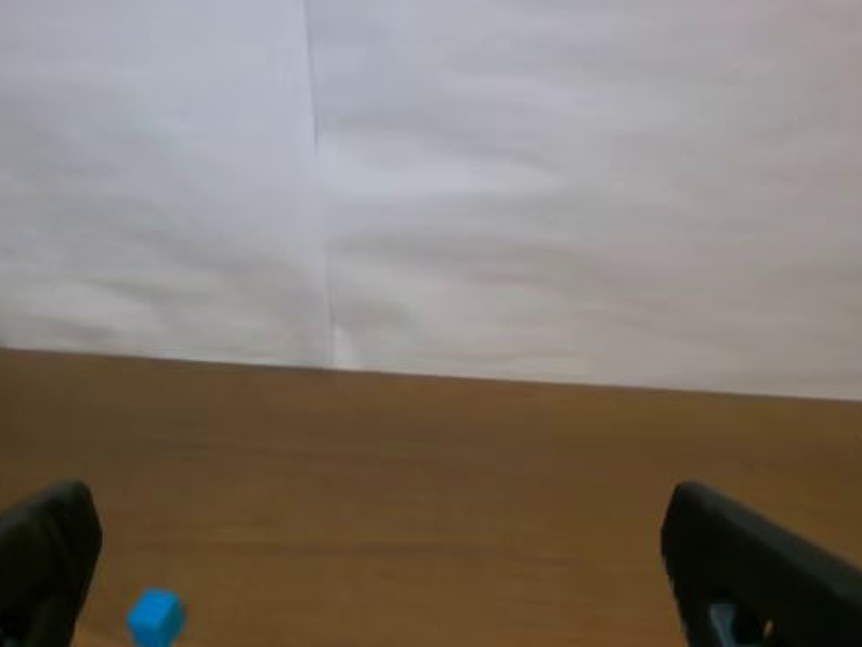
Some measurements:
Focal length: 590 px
Input: What left/right and up/down correction puts the blue cube dead ahead of the jaws? I need it in mm. A rough figure will do. Return JSON. Use signs: + is right and up.
Output: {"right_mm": -159, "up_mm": -297}
Input: How far ahead along the tool axis is the blue cube from the TCP? I need it in mm. A rough figure will do. Return JSON.
Output: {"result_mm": 189}
